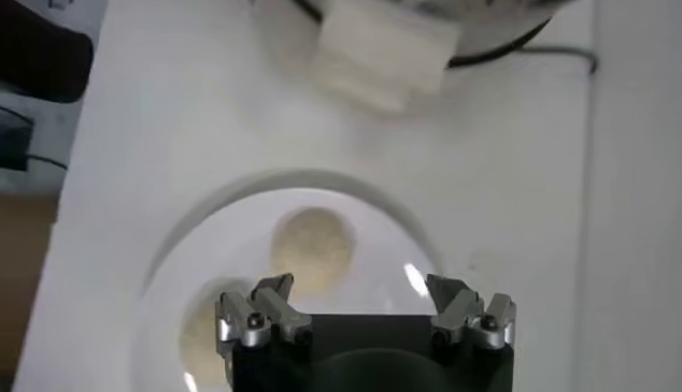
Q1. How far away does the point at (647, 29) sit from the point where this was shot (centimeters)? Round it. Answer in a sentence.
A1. The point at (647, 29) lies at roughly 47 centimeters from the camera.

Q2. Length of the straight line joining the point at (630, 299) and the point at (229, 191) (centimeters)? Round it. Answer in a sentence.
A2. The 3D distance between the point at (630, 299) and the point at (229, 191) comes to 45 centimeters.

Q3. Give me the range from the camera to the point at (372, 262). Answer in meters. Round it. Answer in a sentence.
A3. From the lens, the point at (372, 262) is about 0.39 meters away.

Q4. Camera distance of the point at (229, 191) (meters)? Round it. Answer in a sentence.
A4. The z-distance from the camera to the point at (229, 191) is 0.37 meters.

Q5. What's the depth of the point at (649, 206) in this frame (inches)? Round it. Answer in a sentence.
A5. Looking through the camera, the point at (649, 206) is about 16 inches away.

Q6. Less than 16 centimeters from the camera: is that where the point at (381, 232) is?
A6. No

